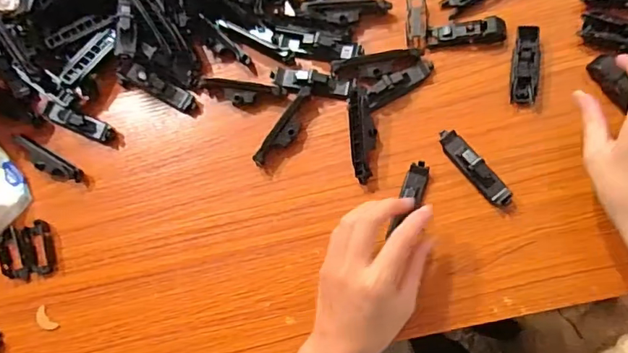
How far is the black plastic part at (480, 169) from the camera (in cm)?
39.8
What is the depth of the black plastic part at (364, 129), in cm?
40.9
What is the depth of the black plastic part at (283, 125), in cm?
42.1
